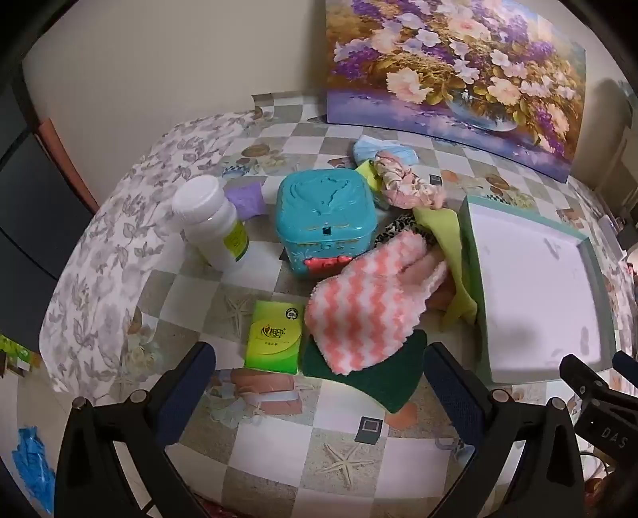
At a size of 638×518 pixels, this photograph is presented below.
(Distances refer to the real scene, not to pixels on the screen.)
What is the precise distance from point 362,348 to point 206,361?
11.2cm

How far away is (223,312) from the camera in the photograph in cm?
24.5

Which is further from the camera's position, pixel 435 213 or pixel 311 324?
pixel 435 213

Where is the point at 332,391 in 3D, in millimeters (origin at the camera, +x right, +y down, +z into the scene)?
(13, 105, 201)

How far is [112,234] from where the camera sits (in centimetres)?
33.1

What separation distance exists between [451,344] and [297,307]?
0.514 ft

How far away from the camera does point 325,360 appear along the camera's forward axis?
0.18m

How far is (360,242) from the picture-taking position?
19.3 centimetres

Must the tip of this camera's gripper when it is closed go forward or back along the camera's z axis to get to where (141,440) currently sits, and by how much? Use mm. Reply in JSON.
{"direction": "back", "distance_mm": 88}

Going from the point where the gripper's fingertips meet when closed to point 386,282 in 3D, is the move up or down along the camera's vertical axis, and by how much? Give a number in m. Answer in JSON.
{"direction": "up", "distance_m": 0.028}

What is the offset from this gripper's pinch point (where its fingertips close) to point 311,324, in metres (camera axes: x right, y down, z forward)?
(-0.005, 0.003, 0.052)

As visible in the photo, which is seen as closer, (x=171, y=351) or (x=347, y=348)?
(x=347, y=348)

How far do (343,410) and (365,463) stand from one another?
2.23 inches

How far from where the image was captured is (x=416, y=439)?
170mm

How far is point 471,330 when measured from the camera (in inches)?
8.43

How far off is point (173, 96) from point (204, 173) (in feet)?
1.37

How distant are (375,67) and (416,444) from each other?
552 mm

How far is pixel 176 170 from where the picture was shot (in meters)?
0.40

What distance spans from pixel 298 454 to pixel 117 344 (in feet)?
0.85

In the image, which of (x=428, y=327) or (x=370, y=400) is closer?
(x=370, y=400)

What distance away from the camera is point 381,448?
0.558 feet

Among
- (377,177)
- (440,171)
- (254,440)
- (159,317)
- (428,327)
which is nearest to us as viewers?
(254,440)

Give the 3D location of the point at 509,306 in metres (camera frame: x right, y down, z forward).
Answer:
(0.221, 0.038, 0.217)

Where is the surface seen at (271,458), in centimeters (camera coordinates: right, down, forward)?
(-4.2, 16.6, 17.1)

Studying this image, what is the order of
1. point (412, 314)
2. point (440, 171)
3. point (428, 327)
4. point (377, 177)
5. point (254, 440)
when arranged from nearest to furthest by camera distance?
point (412, 314), point (254, 440), point (428, 327), point (377, 177), point (440, 171)

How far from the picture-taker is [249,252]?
0.920 ft

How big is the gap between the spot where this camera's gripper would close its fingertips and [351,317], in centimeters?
4.6
